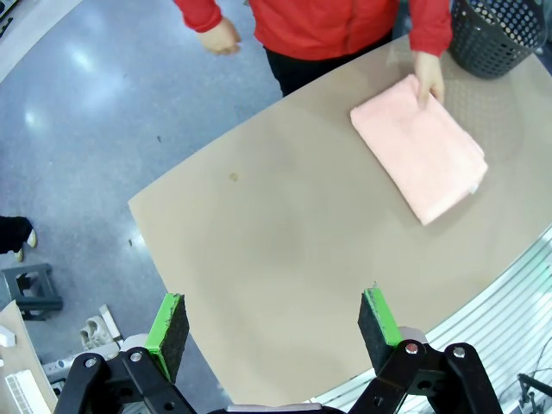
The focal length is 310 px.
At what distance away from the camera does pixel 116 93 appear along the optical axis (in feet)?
6.021

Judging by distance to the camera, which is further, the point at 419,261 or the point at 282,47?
the point at 282,47

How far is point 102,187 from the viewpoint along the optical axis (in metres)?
1.745

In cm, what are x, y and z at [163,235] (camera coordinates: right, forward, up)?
(-25.5, 68.1, -5.2)

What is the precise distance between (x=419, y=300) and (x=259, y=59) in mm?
1613

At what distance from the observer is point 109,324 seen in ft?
5.201

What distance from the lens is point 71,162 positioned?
1.817 m

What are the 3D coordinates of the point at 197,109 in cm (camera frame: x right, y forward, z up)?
(-45.4, 171.1, 59.6)

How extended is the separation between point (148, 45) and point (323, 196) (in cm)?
194.6

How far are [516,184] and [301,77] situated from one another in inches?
24.63

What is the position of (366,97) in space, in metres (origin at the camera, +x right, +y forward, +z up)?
(0.207, 0.663, 0.260)

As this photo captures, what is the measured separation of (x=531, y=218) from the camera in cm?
56.1

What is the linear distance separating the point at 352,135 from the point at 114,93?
1.852 metres

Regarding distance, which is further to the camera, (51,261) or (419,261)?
(51,261)

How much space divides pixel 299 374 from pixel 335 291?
194 millimetres

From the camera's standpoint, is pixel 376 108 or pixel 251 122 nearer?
pixel 376 108

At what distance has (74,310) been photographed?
1671mm

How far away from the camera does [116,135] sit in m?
1.782

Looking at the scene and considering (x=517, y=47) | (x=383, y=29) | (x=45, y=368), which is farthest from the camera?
(x=45, y=368)

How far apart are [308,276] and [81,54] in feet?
8.407

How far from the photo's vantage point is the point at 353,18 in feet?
1.833

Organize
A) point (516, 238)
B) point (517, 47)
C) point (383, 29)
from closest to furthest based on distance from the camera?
point (517, 47)
point (516, 238)
point (383, 29)

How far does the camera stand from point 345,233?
62.5 centimetres
